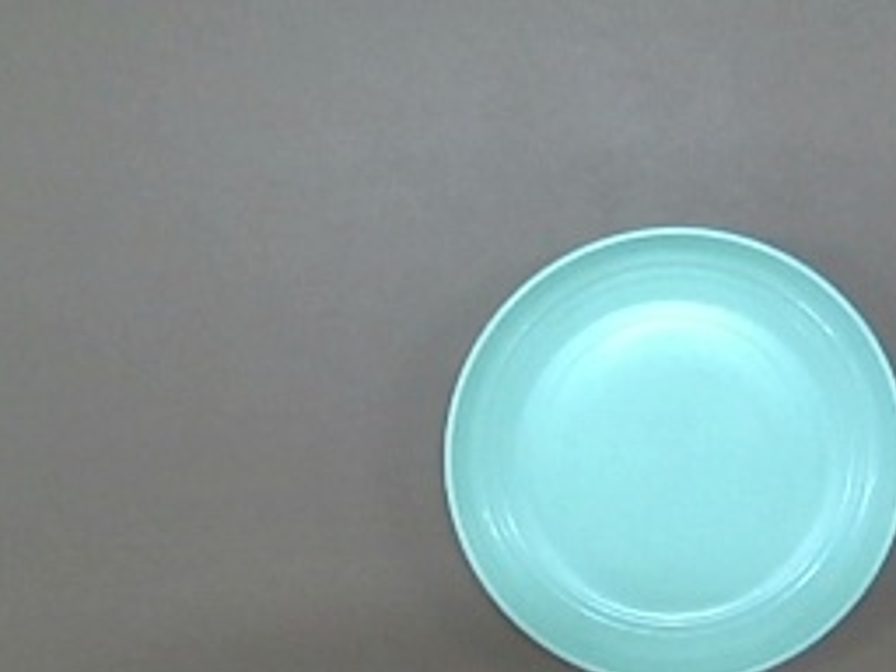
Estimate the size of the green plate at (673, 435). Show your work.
True size ≈ 19.6 cm
Edge pixels: (515, 620), (839, 296)
Apparent size = √((839 - 515)² + (620 - 296)²) = 458 px
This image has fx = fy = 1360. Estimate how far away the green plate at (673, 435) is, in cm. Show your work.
Depth = focal length × true size / apparent size = 1360 × 19.6 / 458 = 58.2 cm
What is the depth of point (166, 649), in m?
0.608
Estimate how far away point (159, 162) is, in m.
0.593
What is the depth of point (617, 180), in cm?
59.5
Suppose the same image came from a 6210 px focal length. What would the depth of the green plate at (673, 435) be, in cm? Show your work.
Depth = focal length × true size / apparent size = 6210 × 19.6 / 458 = 265.8 cm
